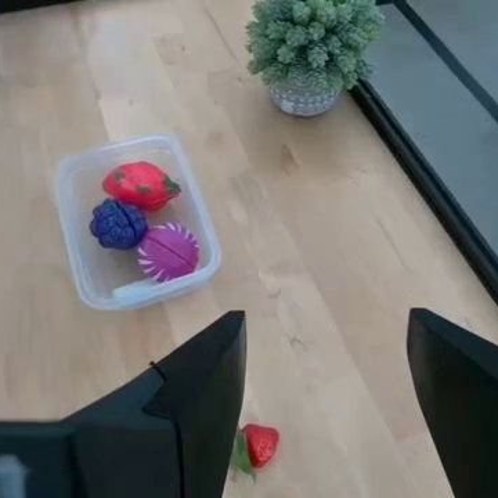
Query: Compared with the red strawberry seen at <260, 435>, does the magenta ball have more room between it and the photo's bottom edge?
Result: Yes
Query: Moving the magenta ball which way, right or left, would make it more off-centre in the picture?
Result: Left
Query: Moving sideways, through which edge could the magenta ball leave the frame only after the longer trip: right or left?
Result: Right
